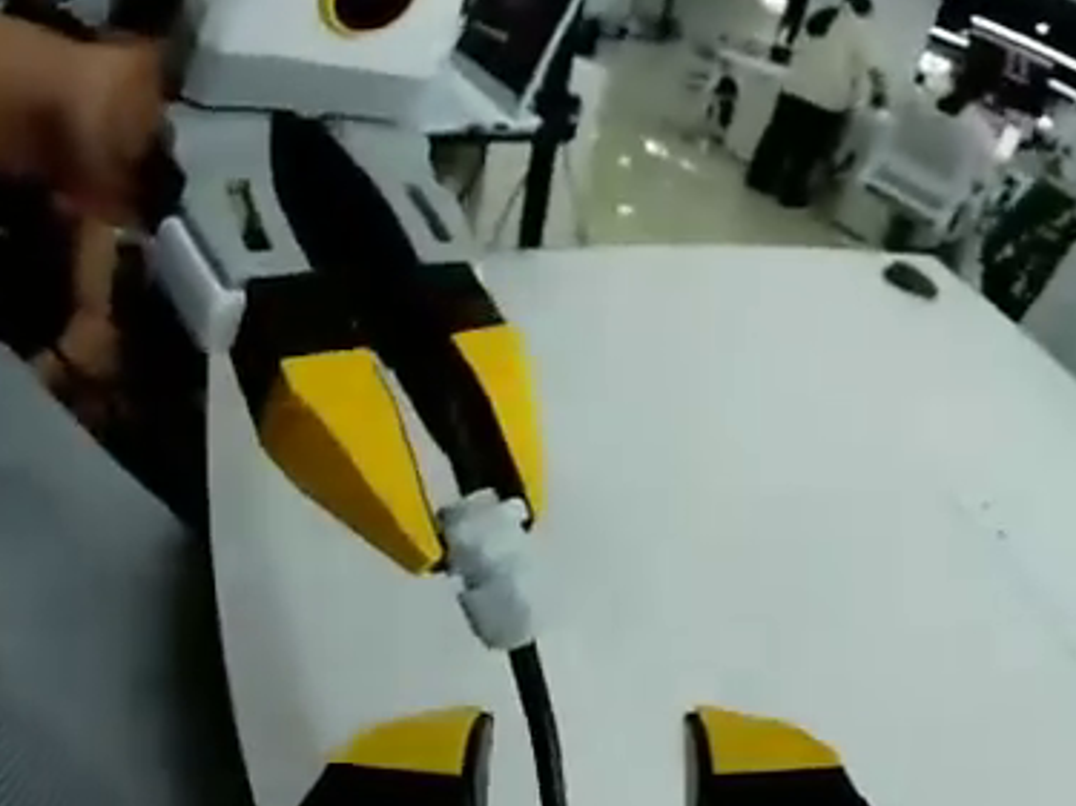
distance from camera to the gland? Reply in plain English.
Around 11.9 cm.
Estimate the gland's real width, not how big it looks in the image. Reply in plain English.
My estimate is 1.6 cm.
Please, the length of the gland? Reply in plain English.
close to 3.4 cm
